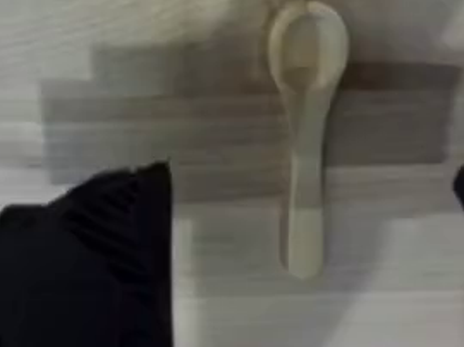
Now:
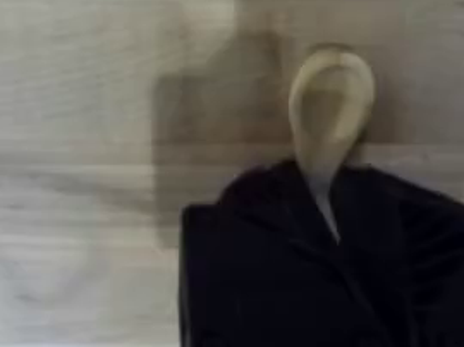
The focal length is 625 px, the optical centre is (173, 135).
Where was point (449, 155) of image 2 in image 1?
[444, 99]
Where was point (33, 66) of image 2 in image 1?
[43, 25]
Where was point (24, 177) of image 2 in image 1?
[39, 136]
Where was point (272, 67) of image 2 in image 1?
[268, 18]
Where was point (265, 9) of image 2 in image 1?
out of view
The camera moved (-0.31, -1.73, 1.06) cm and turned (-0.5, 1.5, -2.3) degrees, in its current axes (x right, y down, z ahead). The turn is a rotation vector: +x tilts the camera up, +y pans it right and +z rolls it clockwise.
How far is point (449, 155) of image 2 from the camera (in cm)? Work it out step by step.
In image 1: (444, 99)
Lens distortion: small
With the camera's turn undone = (444, 99) rotated by (0.5, -1.5, 2.3) degrees = (426, 104)
Shift in y = 104 - 155 = -51 px
Pixels from centre = 104 - 135 = -31 px
Depth = (focal length * move down - pixels from centre * move ahead) / shift = (625 * (-1.73) - (-31) * 1.06) / (-51) = (-1081.25 - (-32.86)) / (-51) = -1048.39 / (-51) = 20.6 cm
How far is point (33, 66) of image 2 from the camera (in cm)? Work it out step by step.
In image 1: (43, 25)
Lens distortion: small
With the camera's turn undone = (43, 25) rotated by (0.5, -1.5, 2.3) degrees = (30, 13)
Shift in y = 13 - 66 = -53 px
Pixels from centre = 13 - 135 = -122 px
Depth = (focal length * move down - pixels from centre * move ahead) / shift = (625 * (-1.73) - (-122) * 1.06) / (-53) = (-1081.25 - (-129.32)) / (-53) = -951.93 / (-53) = 18.0 cm
